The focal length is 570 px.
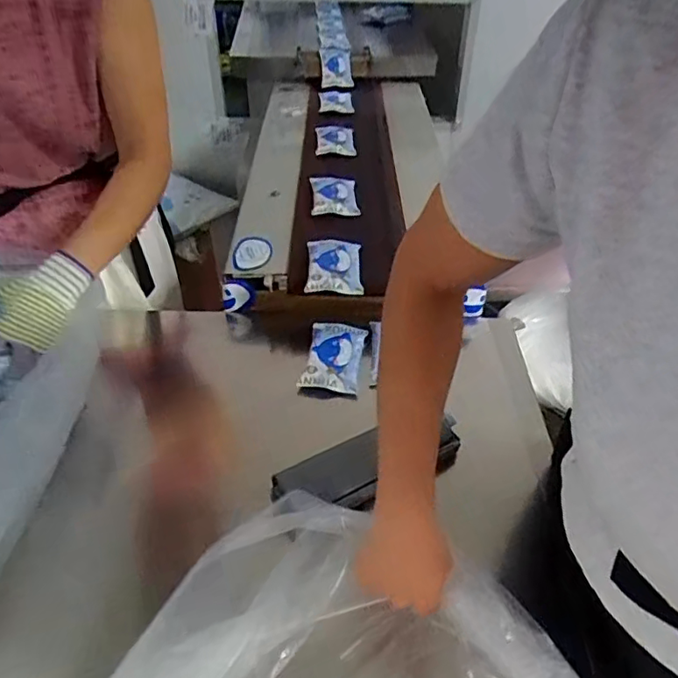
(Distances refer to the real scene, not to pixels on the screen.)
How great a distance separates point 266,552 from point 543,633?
10.38 inches

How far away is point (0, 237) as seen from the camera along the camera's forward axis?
2.678 ft

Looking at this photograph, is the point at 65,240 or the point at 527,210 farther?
the point at 65,240

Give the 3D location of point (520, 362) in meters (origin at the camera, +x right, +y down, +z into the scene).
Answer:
(0.305, 0.039, 0.950)

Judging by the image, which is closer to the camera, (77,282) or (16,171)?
(77,282)

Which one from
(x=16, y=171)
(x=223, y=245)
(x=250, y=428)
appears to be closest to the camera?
(x=16, y=171)

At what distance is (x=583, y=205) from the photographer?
0.253 meters

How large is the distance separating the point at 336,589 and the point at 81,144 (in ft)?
2.172

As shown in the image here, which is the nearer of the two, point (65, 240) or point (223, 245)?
point (65, 240)

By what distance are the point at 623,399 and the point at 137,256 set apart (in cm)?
74.2

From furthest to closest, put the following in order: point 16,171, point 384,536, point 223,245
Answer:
point 223,245, point 16,171, point 384,536

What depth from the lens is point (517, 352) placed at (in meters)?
0.962

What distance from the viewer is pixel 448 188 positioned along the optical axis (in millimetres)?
363

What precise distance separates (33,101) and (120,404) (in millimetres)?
425

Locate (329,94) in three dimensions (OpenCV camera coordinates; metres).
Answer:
(-0.025, -0.660, 1.525)

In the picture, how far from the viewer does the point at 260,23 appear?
2.203m

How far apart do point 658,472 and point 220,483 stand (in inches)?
38.93

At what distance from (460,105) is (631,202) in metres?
1.655

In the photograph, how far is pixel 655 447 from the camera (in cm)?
24.2

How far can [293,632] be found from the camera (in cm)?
53.7

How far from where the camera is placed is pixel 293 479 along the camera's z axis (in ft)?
2.176

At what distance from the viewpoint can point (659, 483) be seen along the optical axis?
246mm

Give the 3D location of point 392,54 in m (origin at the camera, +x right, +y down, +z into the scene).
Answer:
(0.170, -0.898, 1.785)
